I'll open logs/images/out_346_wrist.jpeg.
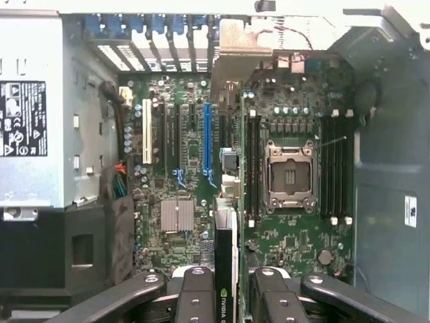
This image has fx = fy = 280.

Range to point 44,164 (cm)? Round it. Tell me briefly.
The photo places point 44,164 at a depth of 23 centimeters.

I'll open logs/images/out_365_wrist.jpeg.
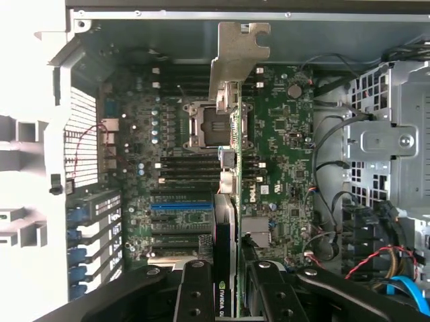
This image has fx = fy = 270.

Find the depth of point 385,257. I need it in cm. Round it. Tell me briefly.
Along the camera's viewing axis, point 385,257 is 32 centimeters out.

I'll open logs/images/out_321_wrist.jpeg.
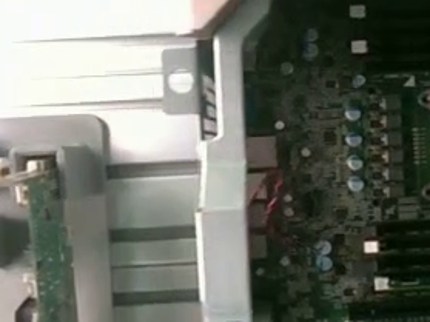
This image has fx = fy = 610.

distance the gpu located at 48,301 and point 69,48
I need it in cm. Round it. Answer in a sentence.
The gpu located at 48,301 and point 69,48 sit about 16 centimeters from each other.

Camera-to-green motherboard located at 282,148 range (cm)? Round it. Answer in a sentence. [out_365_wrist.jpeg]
The distance between the camera and the green motherboard located at 282,148 comes out to 39 centimeters.

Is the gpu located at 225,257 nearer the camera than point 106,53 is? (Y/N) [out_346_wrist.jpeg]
Y

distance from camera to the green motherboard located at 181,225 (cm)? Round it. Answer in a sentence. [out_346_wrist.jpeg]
The photo places the green motherboard located at 181,225 at a depth of 37 centimeters.

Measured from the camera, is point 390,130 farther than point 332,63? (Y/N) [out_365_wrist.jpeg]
N

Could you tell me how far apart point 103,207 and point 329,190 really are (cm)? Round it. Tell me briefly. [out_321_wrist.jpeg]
Point 103,207 and point 329,190 are 14 centimeters apart.

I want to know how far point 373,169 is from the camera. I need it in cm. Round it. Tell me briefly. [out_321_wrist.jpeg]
In camera coordinates, point 373,169 has a depth of 35 centimeters.

